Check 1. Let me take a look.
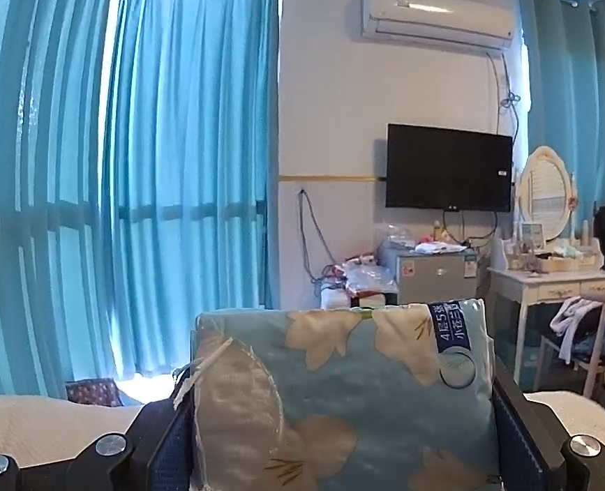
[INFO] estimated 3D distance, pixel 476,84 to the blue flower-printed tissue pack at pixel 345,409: 95.6 in
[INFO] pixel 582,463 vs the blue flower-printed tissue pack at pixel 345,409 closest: Pixel 582,463
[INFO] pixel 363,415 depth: 3.4 in
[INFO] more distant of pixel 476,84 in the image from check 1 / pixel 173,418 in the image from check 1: Pixel 476,84 in the image from check 1
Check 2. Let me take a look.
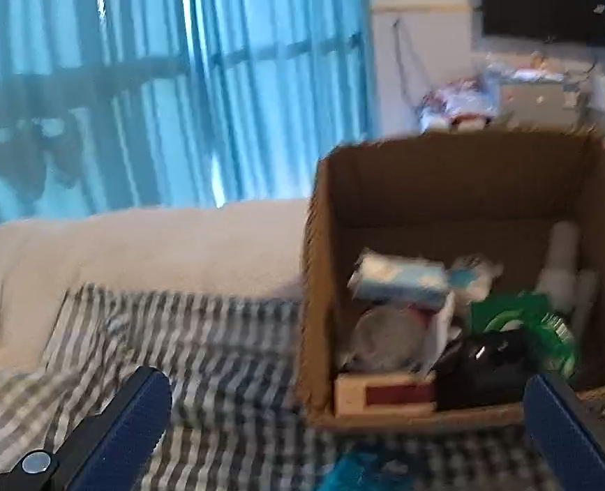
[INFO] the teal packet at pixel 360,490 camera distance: 12.0 in
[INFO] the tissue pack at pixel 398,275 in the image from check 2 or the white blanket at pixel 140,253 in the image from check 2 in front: The tissue pack
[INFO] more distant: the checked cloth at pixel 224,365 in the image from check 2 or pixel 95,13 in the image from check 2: Pixel 95,13 in the image from check 2
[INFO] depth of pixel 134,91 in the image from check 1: 82.5 in
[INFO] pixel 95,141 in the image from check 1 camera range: 77.1 in
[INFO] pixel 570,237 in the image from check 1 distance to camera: 84.2 in
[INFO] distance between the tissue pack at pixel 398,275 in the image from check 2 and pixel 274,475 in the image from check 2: 8.0 in
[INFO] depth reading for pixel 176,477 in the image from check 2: 13.2 in
